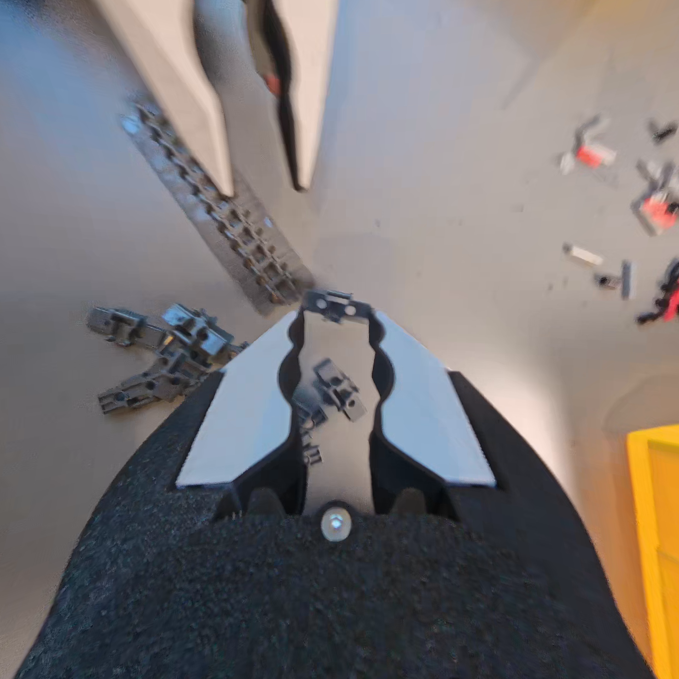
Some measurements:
Question: What is the depth value of the surface at (569, 398)? Tell me briefly.
Answer: 188 millimetres, roughly.

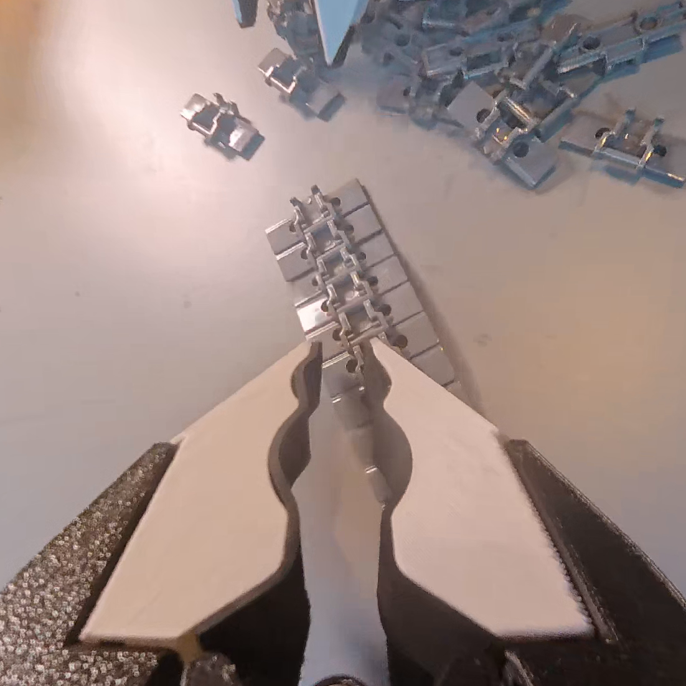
Question: What is the depth value of the surface at (479, 375)? Tell me briefly.
Answer: 154 millimetres, roughly.

